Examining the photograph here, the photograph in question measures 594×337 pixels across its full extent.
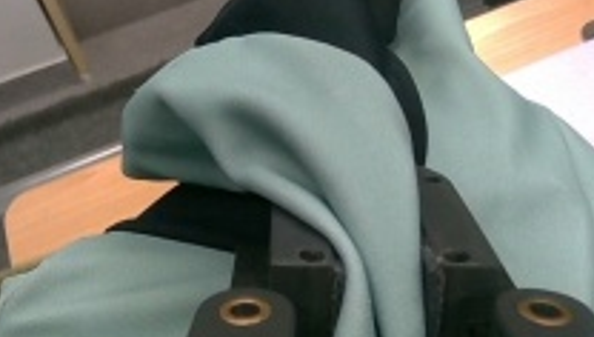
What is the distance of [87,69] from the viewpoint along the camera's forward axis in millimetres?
1541

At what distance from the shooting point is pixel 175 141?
119 millimetres

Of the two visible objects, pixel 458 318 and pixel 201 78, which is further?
pixel 201 78

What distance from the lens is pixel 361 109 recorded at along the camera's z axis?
0.102 m

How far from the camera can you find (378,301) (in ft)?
0.276

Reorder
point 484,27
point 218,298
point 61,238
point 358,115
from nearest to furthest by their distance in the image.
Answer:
point 218,298 → point 358,115 → point 61,238 → point 484,27

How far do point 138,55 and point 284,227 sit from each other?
1.559m

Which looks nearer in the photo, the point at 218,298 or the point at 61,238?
the point at 218,298

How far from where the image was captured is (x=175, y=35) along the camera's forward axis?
160.7cm

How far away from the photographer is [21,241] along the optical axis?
47.9 cm

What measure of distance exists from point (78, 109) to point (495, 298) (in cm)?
150.1

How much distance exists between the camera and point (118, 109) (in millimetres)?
1454

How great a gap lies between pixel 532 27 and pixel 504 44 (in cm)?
3.8

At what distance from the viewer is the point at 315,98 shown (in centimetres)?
10.2

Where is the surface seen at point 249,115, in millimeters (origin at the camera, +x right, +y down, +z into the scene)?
(-8, -8, 99)

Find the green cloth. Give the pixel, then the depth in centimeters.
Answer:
[372, 189], 9.2 centimeters

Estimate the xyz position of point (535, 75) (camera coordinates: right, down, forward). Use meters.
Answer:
(0.196, -0.076, 0.512)

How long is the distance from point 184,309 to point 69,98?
4.915ft
